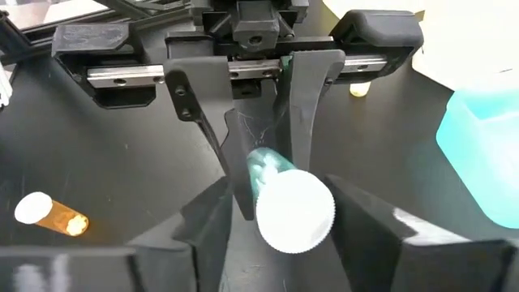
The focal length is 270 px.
With respect to the TCP, which is closer, the teal bin at [478, 130] or the bottle at [294, 203]?
Answer: The bottle.
